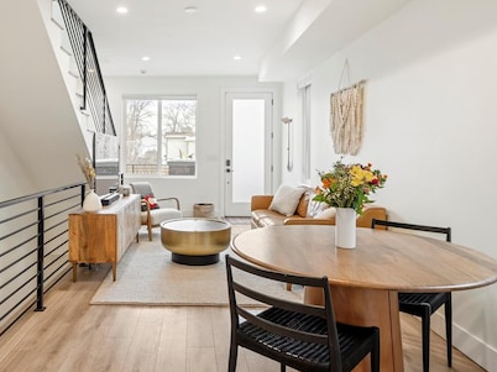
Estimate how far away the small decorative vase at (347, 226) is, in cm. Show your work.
Endpoints: (347, 208), (344, 249)
Real span: about 18.9 cm
Span in pixels = sqrt((347 - 344)^2 + (249 - 208)^2) = 41 px
Focal length: about 450 px
Distance = focal length * real span / span in pixels = 450 * 18.9 / 41 = 207.4 cm
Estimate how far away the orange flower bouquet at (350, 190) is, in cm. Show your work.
Endpoints: (318, 172), (382, 188)
Real span: about 29.5 cm
Span in pixels = sqrt((382 - 318)^2 + (188 - 172)^2) = 66 px
Distance = focal length * real span / span in pixels = 450 * 29.5 / 66 = 201.1 cm
